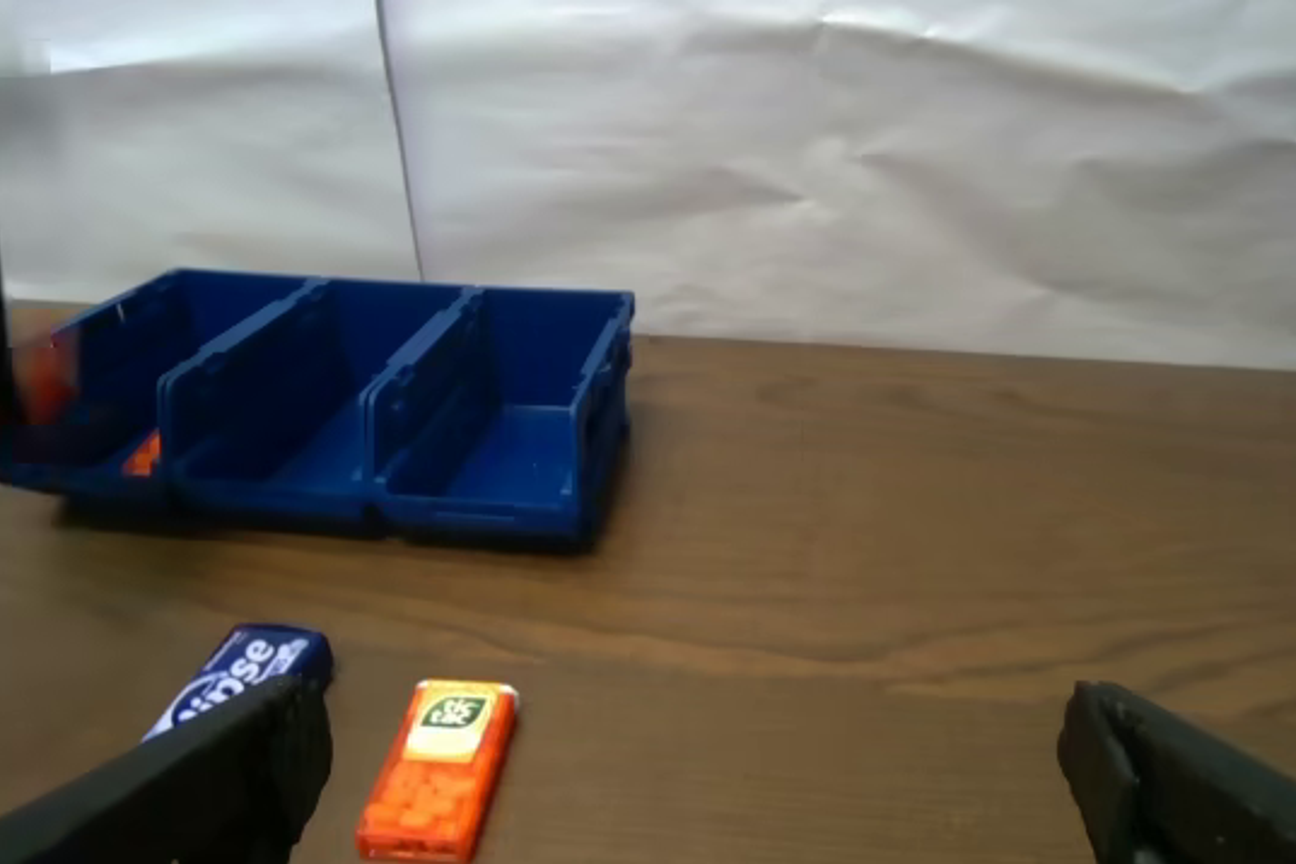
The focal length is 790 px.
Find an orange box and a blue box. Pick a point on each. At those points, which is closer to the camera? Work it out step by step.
Orange box: at (421, 824), depth ≈ 24.7 cm
Blue box: at (372, 406), depth ≈ 34.7 cm
Depths: 24.7 < 34.7
Closer to the camera: orange box
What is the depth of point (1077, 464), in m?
0.481
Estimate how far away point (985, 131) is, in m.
0.531
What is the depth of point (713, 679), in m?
0.324
